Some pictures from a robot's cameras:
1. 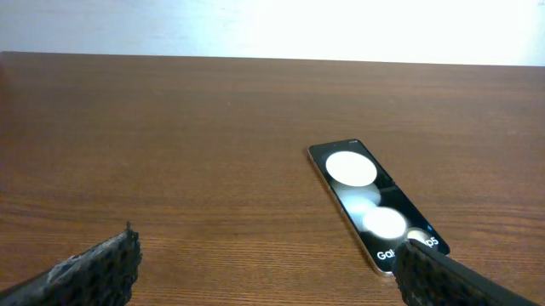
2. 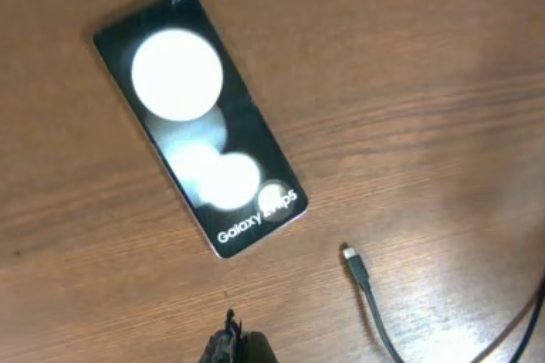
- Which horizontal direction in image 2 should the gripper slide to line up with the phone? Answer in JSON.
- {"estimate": "left"}
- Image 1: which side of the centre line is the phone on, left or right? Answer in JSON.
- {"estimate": "right"}
